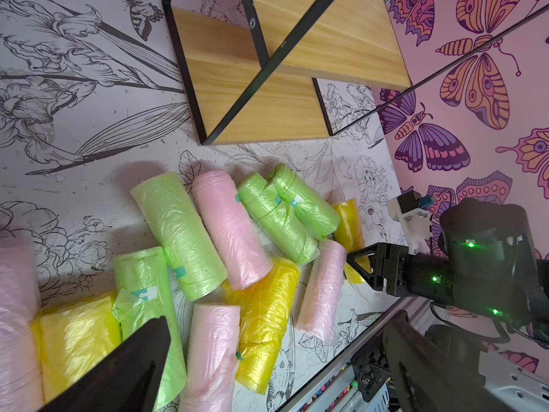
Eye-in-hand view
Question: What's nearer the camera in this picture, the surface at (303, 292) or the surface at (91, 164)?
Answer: surface at (91, 164)

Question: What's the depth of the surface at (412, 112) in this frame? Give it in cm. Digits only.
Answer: 63.2

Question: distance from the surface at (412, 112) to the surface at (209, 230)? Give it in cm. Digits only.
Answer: 64.4

